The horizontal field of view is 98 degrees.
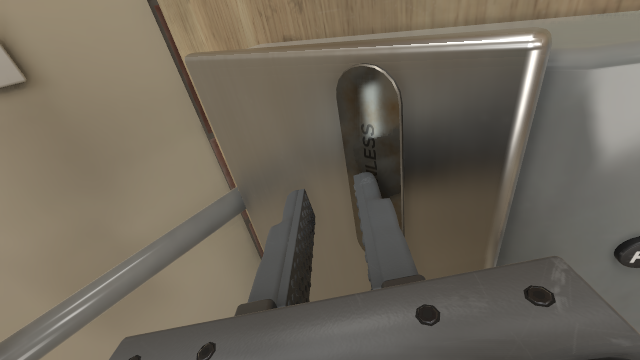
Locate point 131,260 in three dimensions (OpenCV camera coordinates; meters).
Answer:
(-0.170, 0.072, 0.251)

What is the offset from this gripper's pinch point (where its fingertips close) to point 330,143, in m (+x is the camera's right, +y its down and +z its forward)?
(-0.002, -0.030, 0.004)

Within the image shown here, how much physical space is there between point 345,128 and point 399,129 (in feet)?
0.10

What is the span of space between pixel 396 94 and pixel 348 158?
4.7 cm

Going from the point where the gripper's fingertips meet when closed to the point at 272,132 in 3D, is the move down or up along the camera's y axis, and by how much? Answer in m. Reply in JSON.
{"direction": "up", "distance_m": 0.042}

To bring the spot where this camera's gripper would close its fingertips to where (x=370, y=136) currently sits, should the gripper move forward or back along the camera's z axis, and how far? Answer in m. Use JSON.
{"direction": "back", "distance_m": 0.020}

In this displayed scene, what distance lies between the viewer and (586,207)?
0.386ft

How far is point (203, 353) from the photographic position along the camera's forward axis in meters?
0.06

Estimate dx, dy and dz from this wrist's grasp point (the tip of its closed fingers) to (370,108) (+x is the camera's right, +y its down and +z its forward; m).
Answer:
(0.015, -0.041, -0.029)

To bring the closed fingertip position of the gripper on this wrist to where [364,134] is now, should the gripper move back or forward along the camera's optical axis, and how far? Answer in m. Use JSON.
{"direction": "back", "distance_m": 0.019}

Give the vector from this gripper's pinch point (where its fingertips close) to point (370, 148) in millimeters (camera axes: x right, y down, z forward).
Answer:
(17, -25, -16)

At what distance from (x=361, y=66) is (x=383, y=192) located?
0.07m

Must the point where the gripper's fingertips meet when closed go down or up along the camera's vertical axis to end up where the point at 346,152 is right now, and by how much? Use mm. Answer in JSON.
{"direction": "up", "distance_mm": 24}

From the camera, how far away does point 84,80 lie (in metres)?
0.38

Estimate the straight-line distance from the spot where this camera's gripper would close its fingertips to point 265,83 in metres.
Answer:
0.08

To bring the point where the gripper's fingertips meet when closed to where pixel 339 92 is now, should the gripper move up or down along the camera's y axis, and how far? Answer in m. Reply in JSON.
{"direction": "up", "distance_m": 0.051}

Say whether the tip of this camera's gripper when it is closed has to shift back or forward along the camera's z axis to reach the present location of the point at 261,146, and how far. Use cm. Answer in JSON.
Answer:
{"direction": "forward", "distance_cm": 5.5}

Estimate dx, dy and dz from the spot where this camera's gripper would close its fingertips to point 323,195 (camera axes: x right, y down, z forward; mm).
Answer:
(-5, 1, 36)

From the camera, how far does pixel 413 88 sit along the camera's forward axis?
110 millimetres

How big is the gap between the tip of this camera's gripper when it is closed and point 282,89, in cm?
6.8
